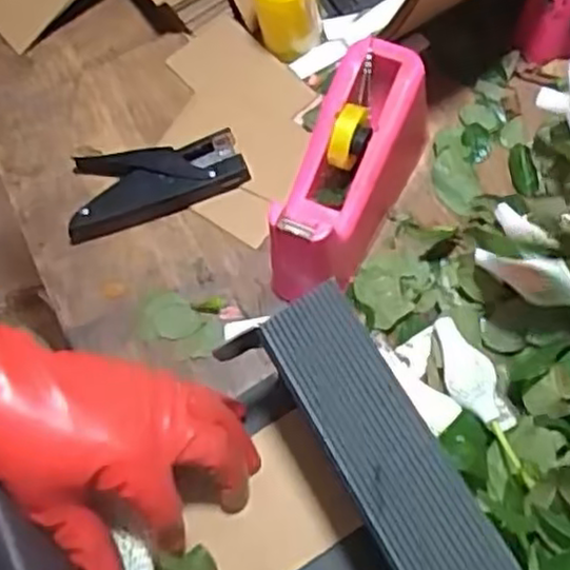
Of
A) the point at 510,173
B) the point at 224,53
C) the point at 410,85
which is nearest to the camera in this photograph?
the point at 410,85

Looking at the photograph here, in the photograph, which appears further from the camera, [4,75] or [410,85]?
[4,75]

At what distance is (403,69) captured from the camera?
0.570 metres

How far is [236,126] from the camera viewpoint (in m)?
0.687

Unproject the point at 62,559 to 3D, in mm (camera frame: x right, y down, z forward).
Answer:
(-112, 138, 432)

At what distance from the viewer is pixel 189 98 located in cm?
70.4

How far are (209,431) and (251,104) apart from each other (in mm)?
347

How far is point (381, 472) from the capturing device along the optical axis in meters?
0.386

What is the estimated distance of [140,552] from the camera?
1.496 ft

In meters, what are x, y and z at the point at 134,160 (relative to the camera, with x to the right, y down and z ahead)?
(-0.133, -0.114, 0.669)

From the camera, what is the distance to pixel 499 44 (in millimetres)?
679

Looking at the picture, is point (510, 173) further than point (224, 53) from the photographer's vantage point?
No

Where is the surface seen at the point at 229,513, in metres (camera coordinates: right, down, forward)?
(-0.030, 0.133, 0.483)

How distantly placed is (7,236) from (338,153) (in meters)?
0.972

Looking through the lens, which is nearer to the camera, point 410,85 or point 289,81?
point 410,85

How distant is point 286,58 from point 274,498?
0.415 meters

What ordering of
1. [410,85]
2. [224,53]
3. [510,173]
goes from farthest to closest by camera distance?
[224,53] → [510,173] → [410,85]

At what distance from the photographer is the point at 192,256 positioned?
0.650m

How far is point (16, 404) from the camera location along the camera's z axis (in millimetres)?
417

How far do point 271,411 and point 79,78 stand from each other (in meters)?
0.412

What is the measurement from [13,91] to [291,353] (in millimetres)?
490

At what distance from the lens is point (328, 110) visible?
0.575m

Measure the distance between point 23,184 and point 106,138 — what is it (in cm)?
8.4
